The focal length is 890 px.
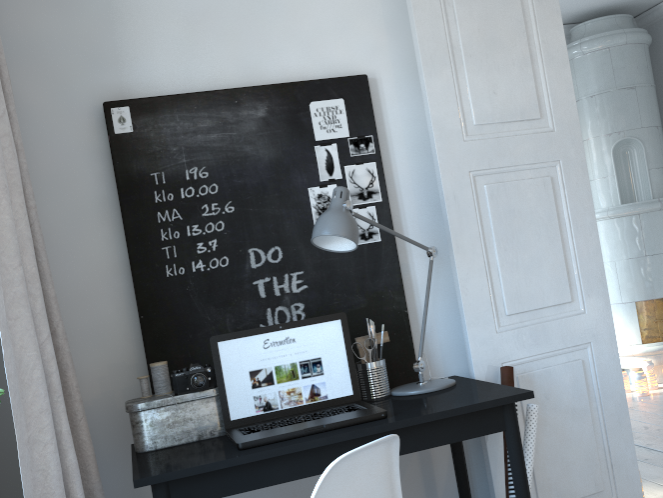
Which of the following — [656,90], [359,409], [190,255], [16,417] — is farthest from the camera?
[656,90]

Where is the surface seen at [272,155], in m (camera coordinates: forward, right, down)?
(3.19, -0.21, -0.33)

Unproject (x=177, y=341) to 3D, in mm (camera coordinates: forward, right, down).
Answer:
(3076, -529, 319)

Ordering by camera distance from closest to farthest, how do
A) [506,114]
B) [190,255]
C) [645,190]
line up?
[190,255] → [506,114] → [645,190]

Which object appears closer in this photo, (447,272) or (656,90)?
(447,272)

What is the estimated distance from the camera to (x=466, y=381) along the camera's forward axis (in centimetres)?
301

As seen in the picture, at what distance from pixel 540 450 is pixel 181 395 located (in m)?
1.38

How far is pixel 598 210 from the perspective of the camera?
21.2ft

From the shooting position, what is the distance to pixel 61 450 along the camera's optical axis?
7.68ft

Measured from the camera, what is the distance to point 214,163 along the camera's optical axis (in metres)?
3.15

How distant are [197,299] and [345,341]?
1.88 ft

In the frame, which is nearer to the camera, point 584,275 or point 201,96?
point 201,96

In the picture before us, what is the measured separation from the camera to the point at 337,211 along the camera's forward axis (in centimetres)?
276

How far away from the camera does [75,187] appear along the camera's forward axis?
3.09 m

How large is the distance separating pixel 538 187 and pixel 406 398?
1.03 meters

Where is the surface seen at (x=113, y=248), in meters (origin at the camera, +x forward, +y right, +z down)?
(3.11, -0.75, 0.00)

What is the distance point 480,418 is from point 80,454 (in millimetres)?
1216

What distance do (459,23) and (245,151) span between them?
0.93 meters

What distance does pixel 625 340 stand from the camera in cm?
642

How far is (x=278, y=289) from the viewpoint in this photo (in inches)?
125

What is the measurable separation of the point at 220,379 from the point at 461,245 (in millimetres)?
1021

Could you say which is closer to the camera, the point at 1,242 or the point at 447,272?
the point at 1,242

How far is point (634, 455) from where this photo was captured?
11.2ft
